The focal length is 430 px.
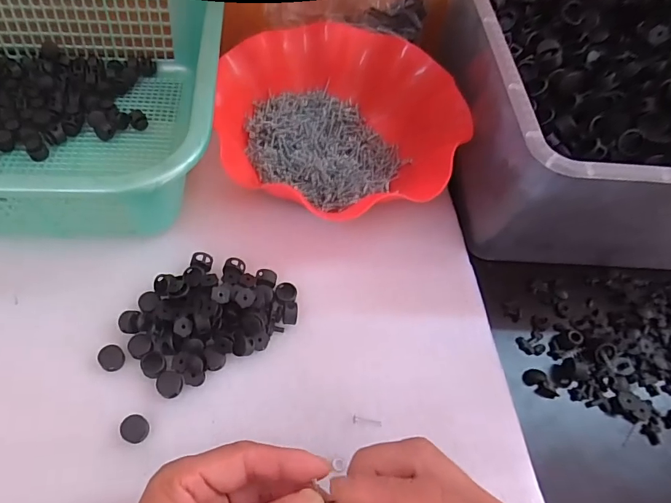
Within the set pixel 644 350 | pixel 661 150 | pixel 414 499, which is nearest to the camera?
pixel 414 499

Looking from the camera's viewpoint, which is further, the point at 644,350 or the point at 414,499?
the point at 644,350

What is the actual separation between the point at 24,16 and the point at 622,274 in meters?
0.626

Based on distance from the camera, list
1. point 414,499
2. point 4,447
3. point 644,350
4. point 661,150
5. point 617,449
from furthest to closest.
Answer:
point 644,350 > point 617,449 > point 661,150 > point 4,447 > point 414,499

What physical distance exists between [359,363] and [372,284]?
7.2cm

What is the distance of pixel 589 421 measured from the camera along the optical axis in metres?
0.341

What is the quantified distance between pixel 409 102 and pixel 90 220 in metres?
0.310

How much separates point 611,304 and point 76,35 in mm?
575

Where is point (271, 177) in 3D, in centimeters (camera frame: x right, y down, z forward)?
(-5.8, -6.6, 37.4)

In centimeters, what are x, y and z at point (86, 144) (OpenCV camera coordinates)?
(-24.1, -10.4, 38.2)

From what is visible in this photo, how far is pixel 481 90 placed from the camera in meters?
0.368

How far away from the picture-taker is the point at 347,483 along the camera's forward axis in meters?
0.199

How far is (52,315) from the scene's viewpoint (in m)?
0.298

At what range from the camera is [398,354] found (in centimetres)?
32.8

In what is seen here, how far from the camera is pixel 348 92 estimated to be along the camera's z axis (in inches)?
17.62

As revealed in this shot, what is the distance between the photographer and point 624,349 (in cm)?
36.6

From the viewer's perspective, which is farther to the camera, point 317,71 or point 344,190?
point 317,71

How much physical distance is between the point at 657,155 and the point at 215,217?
314 millimetres

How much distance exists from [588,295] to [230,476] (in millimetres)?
330

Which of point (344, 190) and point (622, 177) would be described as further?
point (344, 190)

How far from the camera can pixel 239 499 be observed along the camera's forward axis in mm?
220

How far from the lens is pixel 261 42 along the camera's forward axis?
0.412m

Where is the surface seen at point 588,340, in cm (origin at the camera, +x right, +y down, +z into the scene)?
(19.1, 6.9, 36.1)
